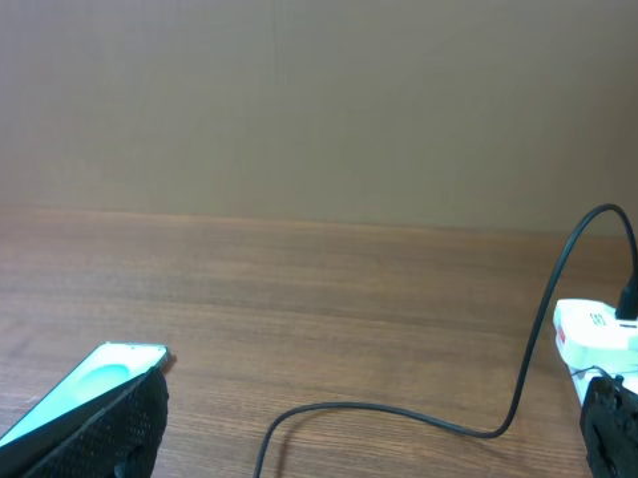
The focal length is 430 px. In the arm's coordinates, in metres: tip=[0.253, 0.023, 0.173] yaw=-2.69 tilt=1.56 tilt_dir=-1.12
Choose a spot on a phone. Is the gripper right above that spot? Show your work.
Phone: at (116, 363)
Spot straight below the gripper: below the picture
Gap right in the picture ≈ -0.222 m
Gap up in the picture ≈ 0.212 m
Picture right, in the arm's axes = (cos(yaw), sin(yaw)) = (cos(-2.69), sin(-2.69)) = (-0.900, -0.436)
Picture up, in the arm's axes = (-sin(yaw), cos(yaw)) = (0.436, -0.900)
Move = gap right * picture right + gap up * picture up = -0.222 * (-0.900, -0.436) + 0.212 * (0.436, -0.900) = (0.292, -0.094) m
Goal = tip + move = (0.253, 0.023) + (0.292, -0.094) = (0.545, -0.071) m
Length of the move = sqrt(0.292^2 + (-0.094)^2) = 0.307 m
Lined up (within 0.02 m)? 0.307 >= 0.02, so no
